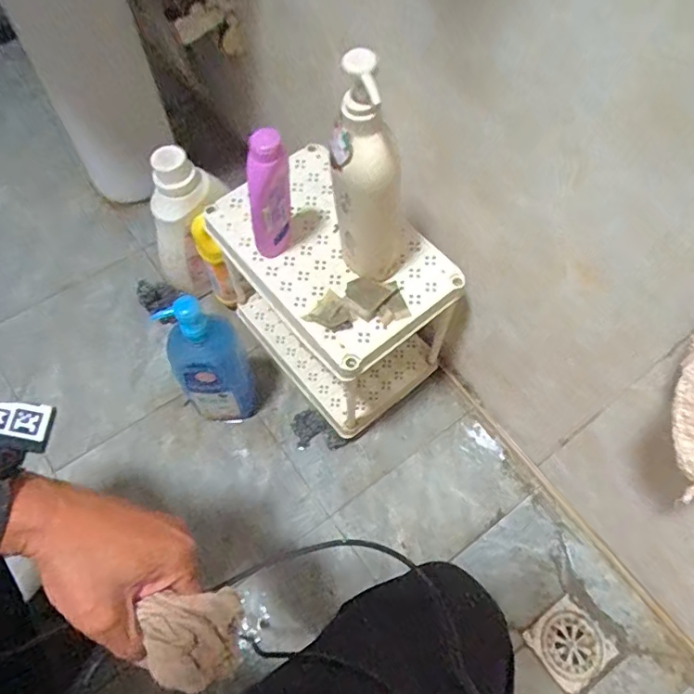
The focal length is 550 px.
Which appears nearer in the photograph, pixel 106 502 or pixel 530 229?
pixel 106 502

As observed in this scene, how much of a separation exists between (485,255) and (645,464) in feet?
0.992

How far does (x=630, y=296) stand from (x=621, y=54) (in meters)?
0.218

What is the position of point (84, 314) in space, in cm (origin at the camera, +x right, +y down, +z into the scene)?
(-47.6, -5.8, 100.3)

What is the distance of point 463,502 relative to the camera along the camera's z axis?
2.789 ft

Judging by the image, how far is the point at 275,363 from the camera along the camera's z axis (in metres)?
0.921

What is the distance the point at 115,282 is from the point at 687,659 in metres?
1.084

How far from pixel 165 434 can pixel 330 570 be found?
33.7 cm

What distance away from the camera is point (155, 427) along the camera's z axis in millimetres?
893

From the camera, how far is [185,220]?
0.836 m

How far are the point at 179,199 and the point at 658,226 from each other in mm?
640

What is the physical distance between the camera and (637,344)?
54.2 cm

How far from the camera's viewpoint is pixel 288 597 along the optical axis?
78.9cm

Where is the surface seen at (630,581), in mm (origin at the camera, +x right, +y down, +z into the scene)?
(417, 345, 813)

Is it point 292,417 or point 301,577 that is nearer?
point 301,577

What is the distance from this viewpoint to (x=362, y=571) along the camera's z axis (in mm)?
799

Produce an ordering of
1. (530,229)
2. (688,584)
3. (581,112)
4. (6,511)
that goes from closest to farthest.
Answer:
1. (6,511)
2. (581,112)
3. (530,229)
4. (688,584)

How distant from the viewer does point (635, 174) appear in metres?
0.433

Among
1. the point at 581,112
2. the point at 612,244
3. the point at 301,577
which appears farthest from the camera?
the point at 301,577

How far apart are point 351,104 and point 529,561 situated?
67.9 centimetres

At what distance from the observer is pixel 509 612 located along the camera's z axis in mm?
782

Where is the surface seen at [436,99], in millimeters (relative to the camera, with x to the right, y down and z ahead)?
(96, -266, 594)

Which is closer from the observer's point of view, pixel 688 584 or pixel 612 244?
pixel 612 244
